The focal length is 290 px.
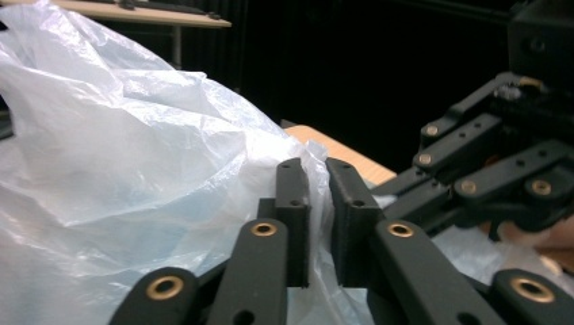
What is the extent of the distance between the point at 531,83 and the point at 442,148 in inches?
2.18

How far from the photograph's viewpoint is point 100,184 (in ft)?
0.389

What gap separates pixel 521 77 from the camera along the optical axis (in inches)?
5.76

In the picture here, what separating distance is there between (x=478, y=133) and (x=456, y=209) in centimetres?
4.4

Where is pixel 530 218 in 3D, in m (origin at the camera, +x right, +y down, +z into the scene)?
(0.088, 0.020, 0.105)

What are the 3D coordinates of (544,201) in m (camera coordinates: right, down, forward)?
(0.089, 0.013, 0.100)

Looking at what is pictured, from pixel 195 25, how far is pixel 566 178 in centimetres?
182.7

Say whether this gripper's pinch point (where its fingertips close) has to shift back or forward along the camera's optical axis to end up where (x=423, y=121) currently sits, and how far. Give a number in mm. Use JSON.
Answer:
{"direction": "forward", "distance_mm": 1106}

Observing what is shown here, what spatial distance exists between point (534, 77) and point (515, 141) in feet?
0.102

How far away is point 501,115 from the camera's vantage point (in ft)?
0.454

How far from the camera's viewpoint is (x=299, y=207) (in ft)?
0.259

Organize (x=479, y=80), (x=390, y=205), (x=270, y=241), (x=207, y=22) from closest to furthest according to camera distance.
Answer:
(x=270, y=241), (x=390, y=205), (x=479, y=80), (x=207, y=22)

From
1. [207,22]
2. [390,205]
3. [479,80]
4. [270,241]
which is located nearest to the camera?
[270,241]

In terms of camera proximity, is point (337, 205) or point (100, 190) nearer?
point (337, 205)

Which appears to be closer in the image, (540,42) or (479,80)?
(540,42)

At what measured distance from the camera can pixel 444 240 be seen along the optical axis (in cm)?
12.3

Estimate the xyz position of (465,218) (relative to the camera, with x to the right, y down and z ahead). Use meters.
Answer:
(0.069, 0.022, 0.114)

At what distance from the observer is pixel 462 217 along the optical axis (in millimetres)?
114

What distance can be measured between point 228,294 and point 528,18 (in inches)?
6.06

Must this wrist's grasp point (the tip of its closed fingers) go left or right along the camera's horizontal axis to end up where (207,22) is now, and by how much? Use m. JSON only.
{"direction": "left", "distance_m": 0.464}

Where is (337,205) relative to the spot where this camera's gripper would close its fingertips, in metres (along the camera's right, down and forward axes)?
(0.005, 0.005, -0.030)

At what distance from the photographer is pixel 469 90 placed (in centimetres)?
109.0

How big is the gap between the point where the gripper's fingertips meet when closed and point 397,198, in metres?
0.035

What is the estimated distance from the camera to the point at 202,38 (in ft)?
6.989

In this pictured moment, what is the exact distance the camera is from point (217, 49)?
7.316ft

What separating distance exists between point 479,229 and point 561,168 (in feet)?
0.118

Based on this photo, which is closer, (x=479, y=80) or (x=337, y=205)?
(x=337, y=205)
